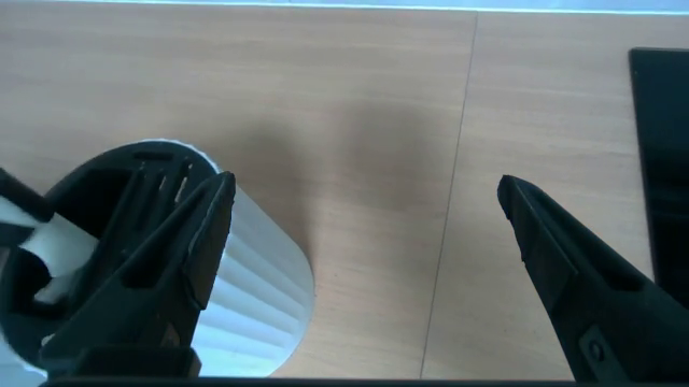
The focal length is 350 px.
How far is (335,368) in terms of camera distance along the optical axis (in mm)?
348

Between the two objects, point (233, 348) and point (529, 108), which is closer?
point (233, 348)

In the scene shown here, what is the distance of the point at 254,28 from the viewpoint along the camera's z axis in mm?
634

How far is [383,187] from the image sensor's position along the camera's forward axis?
0.444 m

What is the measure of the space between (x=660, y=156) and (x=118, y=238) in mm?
543

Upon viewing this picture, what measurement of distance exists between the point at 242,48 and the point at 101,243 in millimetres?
502

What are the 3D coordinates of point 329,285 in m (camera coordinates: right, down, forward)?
(-0.015, 0.103, 0.392)

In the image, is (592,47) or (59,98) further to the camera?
(59,98)

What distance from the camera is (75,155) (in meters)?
0.576

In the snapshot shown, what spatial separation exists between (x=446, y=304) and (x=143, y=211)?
0.954 feet

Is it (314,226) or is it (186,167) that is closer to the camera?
(186,167)

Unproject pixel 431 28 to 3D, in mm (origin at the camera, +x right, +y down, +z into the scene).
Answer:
(135, -252, 538)

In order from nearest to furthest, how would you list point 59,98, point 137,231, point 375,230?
1. point 137,231
2. point 375,230
3. point 59,98

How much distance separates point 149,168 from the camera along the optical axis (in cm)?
24.5

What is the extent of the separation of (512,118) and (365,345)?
34.4 cm

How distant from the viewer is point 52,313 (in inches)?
8.42

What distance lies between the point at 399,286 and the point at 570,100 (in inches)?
13.35

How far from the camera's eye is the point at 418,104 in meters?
0.500

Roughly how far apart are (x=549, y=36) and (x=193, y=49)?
603 millimetres

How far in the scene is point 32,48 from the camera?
78.6 cm

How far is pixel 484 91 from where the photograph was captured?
0.495 m

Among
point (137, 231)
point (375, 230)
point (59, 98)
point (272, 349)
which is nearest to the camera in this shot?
point (137, 231)

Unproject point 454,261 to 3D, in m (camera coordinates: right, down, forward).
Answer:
(0.122, 0.075, 0.385)
